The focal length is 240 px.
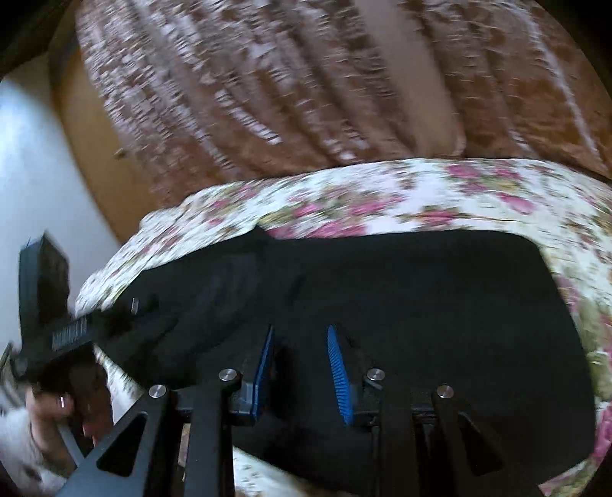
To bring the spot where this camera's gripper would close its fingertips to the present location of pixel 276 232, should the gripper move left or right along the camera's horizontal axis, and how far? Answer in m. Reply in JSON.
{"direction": "left", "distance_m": 0.038}

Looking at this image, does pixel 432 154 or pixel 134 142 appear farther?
pixel 134 142

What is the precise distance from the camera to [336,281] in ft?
0.543

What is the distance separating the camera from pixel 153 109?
530 millimetres

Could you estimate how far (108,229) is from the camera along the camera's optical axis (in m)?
1.365

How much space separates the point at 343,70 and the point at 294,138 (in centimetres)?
23.1

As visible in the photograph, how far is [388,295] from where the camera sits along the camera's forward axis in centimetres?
14.1

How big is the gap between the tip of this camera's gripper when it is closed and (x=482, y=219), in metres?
0.265

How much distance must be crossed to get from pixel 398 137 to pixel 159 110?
72.3cm

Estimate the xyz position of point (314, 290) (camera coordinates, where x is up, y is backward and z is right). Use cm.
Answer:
(-1.7, -16.6, 0.9)

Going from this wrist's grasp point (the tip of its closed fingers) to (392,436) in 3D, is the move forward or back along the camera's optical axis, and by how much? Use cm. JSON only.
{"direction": "back", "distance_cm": 8.2}

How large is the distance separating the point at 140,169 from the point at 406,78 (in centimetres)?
98.6

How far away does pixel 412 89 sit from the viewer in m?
0.321

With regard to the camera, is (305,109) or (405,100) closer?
(405,100)

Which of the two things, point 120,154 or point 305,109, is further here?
point 120,154

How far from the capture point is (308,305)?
15.8 centimetres

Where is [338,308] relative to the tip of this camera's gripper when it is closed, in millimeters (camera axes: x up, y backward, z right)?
(9, -19, 23)

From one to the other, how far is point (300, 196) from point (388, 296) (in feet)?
1.114

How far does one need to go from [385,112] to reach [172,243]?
0.618m

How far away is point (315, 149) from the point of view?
557 millimetres

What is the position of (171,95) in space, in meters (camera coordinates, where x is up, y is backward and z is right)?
(0.528, -0.499, -0.400)

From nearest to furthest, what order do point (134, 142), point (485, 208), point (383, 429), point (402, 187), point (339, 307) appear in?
point (383, 429), point (339, 307), point (485, 208), point (402, 187), point (134, 142)

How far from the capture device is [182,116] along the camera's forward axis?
1.824ft

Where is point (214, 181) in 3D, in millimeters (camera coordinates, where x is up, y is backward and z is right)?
(298, -743, -303)

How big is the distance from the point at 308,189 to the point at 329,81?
270 mm

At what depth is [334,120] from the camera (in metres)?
0.479

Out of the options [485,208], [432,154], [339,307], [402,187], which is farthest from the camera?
[432,154]
